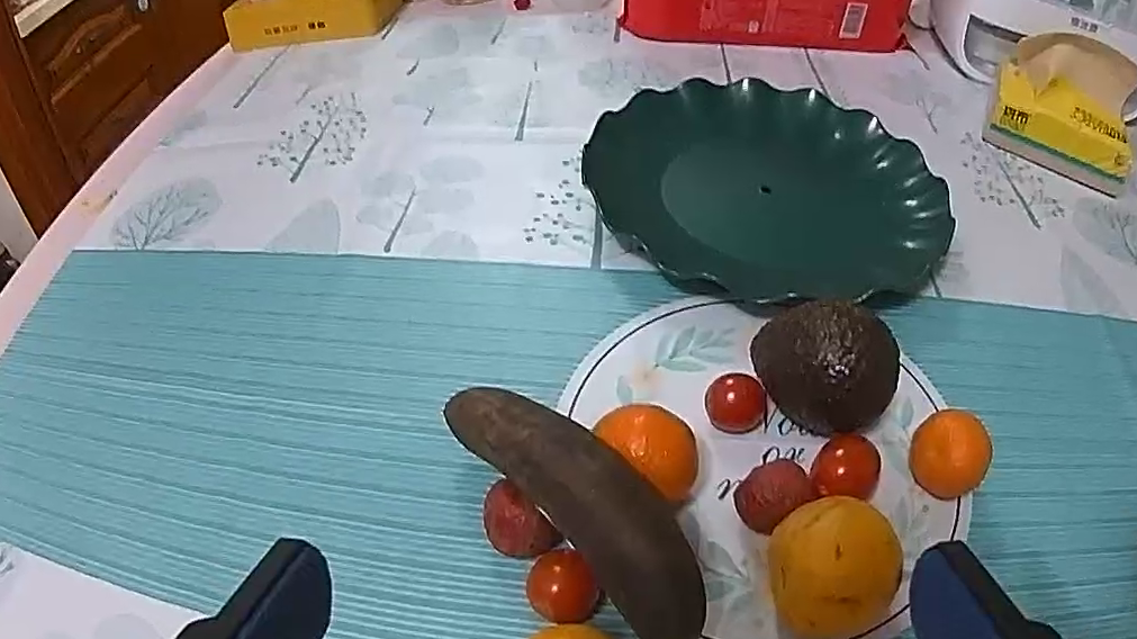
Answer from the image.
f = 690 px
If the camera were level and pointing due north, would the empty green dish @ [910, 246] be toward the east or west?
east

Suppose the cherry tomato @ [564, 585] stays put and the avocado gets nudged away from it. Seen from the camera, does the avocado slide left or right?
right

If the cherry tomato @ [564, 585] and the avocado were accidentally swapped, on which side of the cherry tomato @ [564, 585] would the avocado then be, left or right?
left

